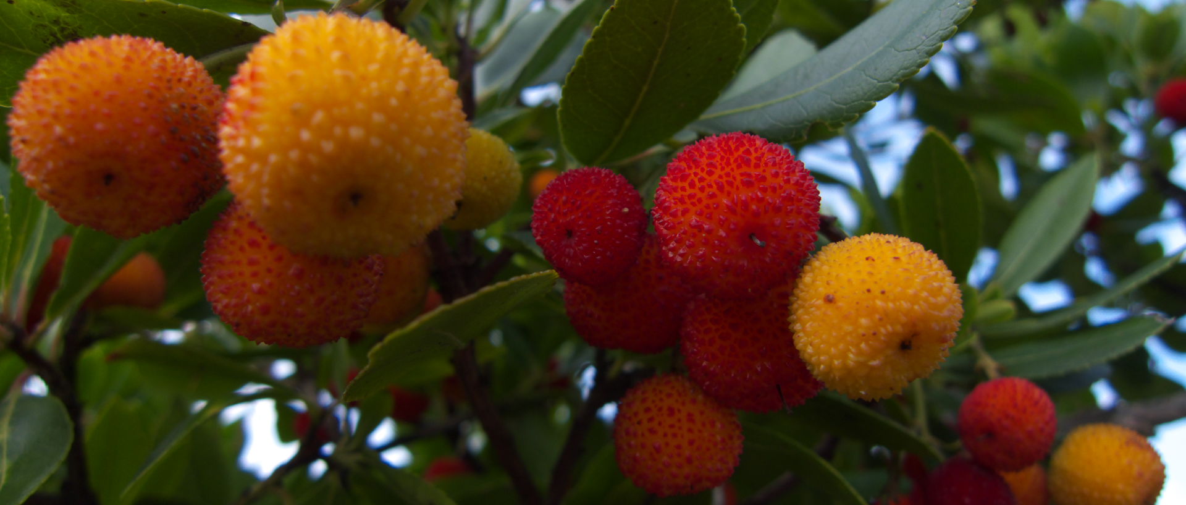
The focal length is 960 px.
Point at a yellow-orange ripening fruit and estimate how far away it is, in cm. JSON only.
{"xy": [344, 136], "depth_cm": 8.7}
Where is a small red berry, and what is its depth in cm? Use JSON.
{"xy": [737, 214], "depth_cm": 10.5}
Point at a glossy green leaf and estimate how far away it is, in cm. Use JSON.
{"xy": [443, 332], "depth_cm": 10.4}
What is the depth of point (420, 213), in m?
0.093
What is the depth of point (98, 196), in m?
0.099
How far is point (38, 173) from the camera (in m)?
0.098
